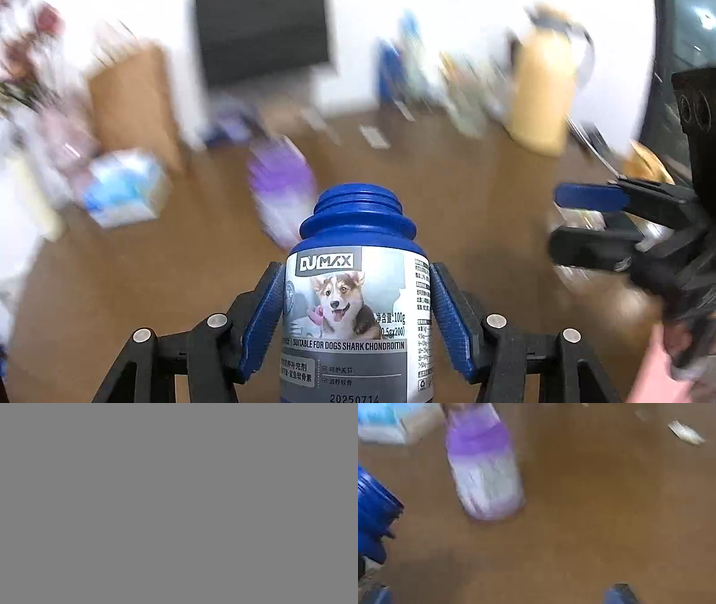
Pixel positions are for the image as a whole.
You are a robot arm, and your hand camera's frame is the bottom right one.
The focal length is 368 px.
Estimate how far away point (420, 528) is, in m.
0.369
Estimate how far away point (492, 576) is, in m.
0.296
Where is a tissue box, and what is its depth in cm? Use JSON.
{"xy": [395, 410], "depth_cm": 54.7}
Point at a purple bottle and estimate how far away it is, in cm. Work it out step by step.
Position in the image: (484, 467)
Opposite edges: (469, 405), (497, 520)
Size in pixels = √((497 − 469)² + (520 − 405)²) = 118 px
Physical size ≈ 11.5 cm
Depth = focal length × physical size / size in pixels = 368 × 11.5 / 118 = 35.9 cm
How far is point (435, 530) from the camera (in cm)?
36.2
